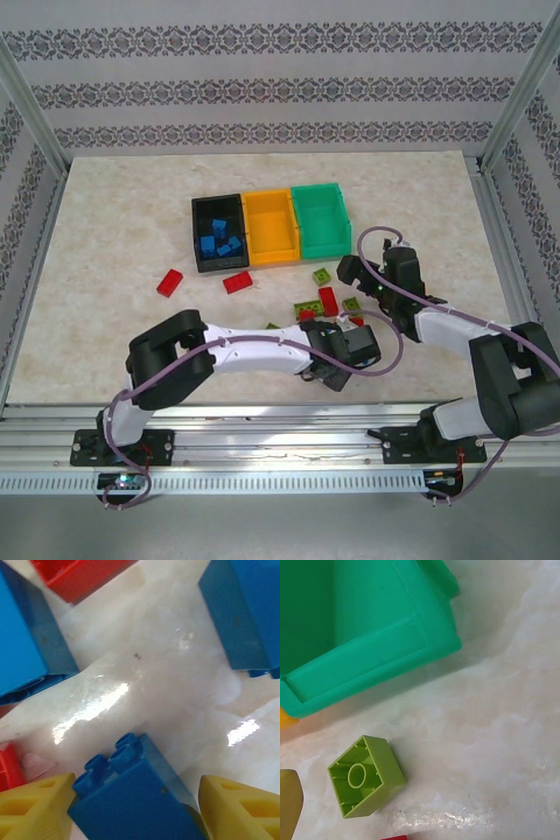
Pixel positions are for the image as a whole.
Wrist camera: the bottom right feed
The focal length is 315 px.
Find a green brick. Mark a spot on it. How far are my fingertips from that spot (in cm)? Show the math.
Where the fingertips would meet: pixel (456, 785), depth ≈ 9.3 cm
Green brick: pixel (367, 775), depth ≈ 16.7 cm
Forward = object depth − fingertip depth = 16.7 − 9.3 = 7.4 cm
Right of the fingertips ≈ -4.7 cm
Down from the fingertips ≈ 2.3 cm
Total distance = √(forward² + right² + down²) = √(7.4² + (-4.7)² + 2.3²) = 9.1 cm
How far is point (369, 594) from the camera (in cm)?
24.4
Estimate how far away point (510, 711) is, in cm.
16.3
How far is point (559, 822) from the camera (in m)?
0.136
